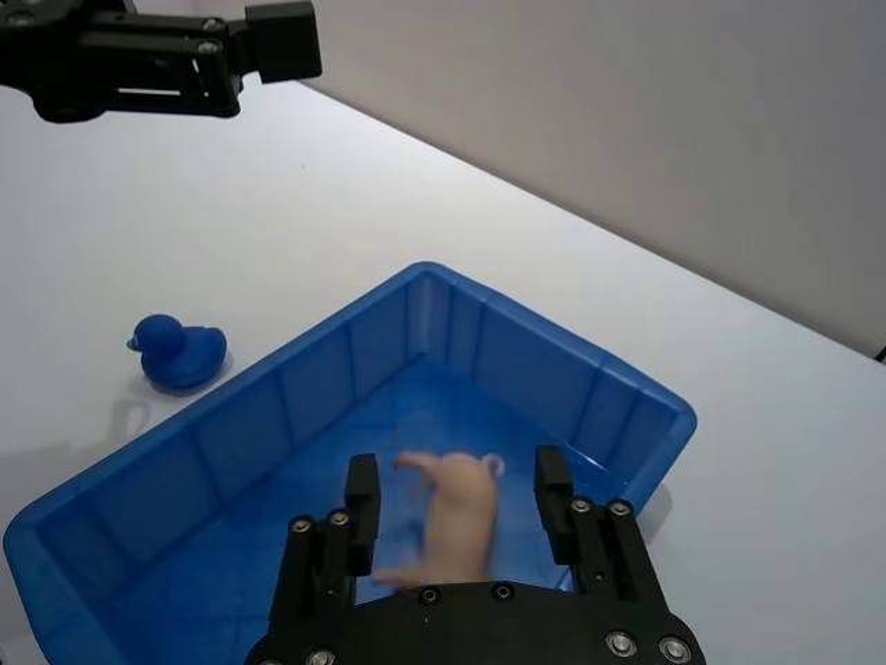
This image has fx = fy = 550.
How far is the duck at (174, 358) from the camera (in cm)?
35.0
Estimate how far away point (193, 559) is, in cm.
26.0
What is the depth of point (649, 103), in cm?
43.8
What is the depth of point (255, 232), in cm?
47.4
